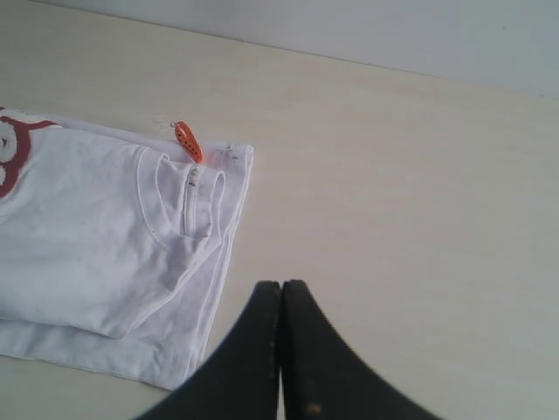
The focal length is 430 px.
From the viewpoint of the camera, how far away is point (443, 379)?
0.344m

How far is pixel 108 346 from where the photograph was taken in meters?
0.340

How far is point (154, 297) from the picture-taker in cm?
35.4

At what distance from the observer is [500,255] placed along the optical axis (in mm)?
410

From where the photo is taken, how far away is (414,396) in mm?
336

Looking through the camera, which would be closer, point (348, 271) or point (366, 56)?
point (348, 271)

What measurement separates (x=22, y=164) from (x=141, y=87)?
0.161 meters

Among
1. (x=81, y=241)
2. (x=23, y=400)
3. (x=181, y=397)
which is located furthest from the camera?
(x=81, y=241)

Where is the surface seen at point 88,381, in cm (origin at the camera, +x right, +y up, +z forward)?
(-14.5, -14.3, 33.2)

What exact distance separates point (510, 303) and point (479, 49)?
0.286m

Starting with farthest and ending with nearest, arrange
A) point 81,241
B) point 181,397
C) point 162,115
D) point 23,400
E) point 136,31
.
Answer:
point 136,31 > point 162,115 > point 81,241 > point 23,400 > point 181,397

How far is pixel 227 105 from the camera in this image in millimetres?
504

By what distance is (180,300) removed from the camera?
361mm

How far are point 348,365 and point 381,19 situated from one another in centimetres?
48.7

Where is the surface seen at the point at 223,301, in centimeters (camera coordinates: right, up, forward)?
(-4.7, -9.2, 36.9)

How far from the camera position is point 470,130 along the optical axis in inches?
19.68

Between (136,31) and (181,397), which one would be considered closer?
(181,397)

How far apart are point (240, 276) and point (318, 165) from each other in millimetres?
150

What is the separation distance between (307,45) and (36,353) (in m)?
0.441

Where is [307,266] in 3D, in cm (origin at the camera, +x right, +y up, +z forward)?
(2.6, -6.6, 39.2)

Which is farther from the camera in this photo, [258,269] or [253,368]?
[258,269]

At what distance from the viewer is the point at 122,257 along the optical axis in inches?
14.89
